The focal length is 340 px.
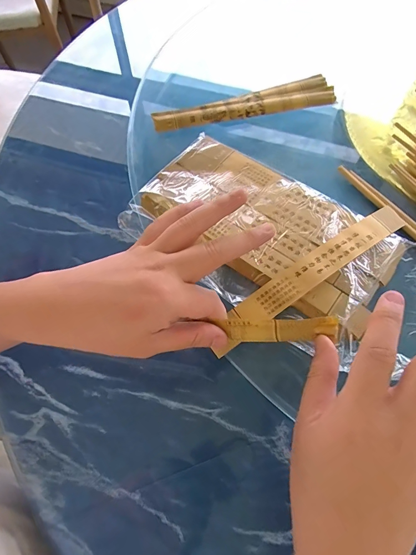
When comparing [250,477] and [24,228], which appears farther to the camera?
[24,228]

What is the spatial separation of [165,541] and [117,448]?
8.7 centimetres

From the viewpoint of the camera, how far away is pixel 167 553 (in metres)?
0.286

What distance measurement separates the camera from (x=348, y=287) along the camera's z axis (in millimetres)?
331

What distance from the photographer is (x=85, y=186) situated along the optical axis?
45.1 centimetres

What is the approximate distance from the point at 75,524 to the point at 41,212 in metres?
0.349

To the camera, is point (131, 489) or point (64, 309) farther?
point (131, 489)

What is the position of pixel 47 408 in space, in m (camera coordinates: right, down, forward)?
(-0.159, 0.130, 0.336)

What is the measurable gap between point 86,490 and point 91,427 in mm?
53

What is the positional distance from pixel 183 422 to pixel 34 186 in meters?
0.362

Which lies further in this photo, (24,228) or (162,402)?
(24,228)

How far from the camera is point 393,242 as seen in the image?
357 mm

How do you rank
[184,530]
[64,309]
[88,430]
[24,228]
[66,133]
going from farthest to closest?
[66,133] > [24,228] > [88,430] > [184,530] > [64,309]

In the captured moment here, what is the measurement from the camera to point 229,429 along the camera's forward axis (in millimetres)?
327

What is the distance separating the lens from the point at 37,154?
48.7 centimetres

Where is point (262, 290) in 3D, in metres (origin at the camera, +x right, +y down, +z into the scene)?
(0.053, 0.013, 0.329)

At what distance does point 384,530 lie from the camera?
7.33 inches

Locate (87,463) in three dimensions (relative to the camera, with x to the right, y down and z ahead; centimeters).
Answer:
(-11.2, 17.3, 31.5)

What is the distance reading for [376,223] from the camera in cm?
36.4

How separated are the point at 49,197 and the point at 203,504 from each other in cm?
40.0

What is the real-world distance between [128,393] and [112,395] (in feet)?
0.051

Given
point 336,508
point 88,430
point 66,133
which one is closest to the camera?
point 336,508

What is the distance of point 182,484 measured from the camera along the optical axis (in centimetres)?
30.7
